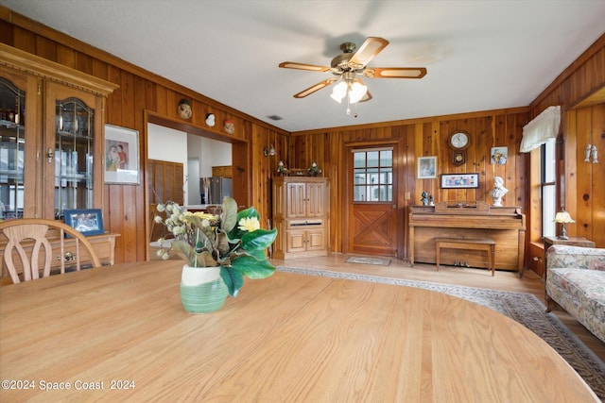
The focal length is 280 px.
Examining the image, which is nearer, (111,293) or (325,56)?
(111,293)

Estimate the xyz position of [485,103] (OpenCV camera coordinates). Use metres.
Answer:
(2.50, -1.34, 3.83)

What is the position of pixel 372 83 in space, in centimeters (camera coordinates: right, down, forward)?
(79, -133, 315)

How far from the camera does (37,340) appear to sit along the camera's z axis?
25.5 inches

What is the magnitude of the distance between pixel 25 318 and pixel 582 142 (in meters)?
4.25

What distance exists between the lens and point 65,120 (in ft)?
6.75

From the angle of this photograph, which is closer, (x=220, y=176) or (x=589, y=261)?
(x=589, y=261)

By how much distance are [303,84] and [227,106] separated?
1.31 m

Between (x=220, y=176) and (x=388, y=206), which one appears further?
(x=220, y=176)

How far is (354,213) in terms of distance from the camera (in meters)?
5.19

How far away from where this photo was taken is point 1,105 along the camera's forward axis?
178 centimetres

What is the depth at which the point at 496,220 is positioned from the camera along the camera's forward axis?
3.72m

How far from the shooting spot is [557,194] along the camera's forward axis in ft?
10.3

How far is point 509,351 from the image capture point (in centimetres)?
60

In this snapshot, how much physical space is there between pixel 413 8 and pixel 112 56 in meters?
2.51

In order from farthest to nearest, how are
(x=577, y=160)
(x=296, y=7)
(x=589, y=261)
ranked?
(x=577, y=160) > (x=589, y=261) > (x=296, y=7)

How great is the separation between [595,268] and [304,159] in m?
4.23

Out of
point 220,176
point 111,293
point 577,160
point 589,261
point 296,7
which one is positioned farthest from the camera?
point 220,176

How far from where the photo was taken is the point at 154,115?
2.98 meters

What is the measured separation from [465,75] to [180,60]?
2.85 m

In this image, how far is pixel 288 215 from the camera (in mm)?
4785

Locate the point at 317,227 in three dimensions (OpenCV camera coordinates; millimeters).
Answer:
(259, 468, 4949)

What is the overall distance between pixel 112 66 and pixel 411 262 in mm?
4290
